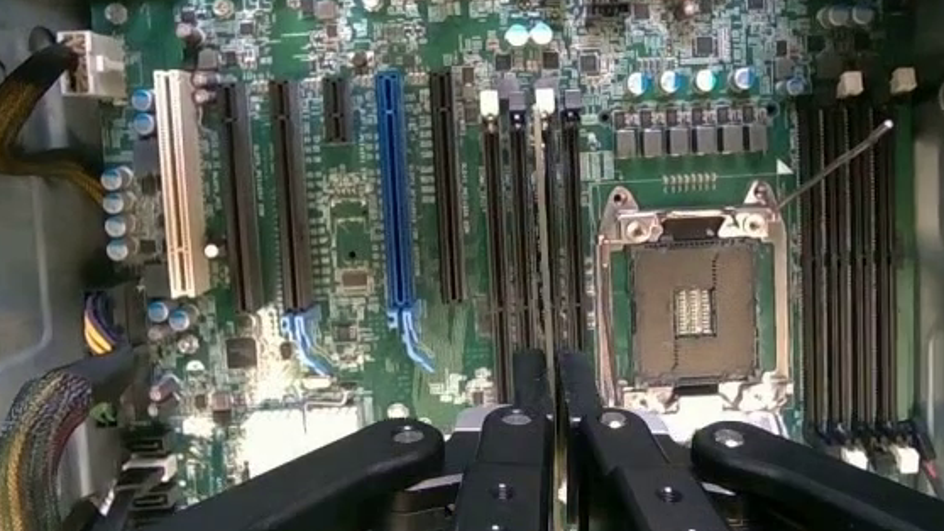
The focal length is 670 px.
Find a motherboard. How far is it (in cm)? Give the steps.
Pixel: (388, 178)
Opposite edges: (105, 219), (911, 161)
Apparent size = sqrt((911 - 105)^2 + (219 - 161)^2) = 808 px
True size ≈ 32.2 cm
Depth = focal length * true size / apparent size = 670 * 32.2 / 808 = 26.7 cm
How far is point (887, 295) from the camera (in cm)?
26.8
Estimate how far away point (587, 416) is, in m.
0.12
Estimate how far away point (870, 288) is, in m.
0.27
